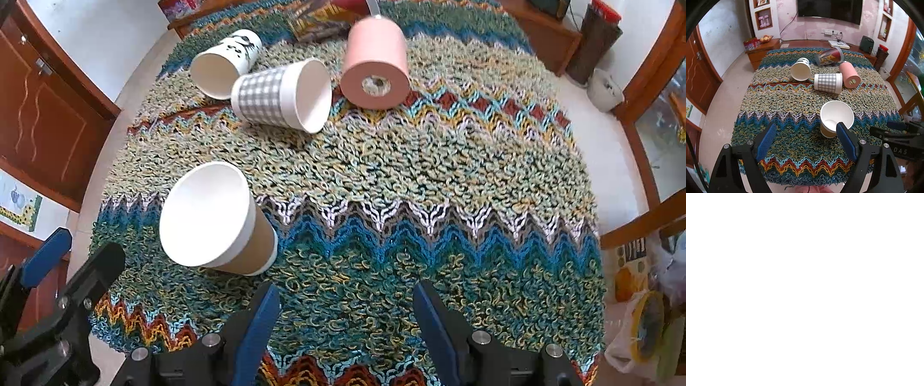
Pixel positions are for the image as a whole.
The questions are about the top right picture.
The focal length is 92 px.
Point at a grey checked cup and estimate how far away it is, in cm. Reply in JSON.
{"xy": [828, 85], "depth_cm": 26.5}
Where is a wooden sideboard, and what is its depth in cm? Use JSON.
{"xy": [763, 46], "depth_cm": 106.6}
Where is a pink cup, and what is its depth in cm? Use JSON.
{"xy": [849, 75], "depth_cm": 27.6}
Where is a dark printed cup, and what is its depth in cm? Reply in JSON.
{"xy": [828, 58], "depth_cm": 35.8}
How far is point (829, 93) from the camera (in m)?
0.301
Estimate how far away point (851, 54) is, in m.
0.491
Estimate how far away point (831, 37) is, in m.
1.342
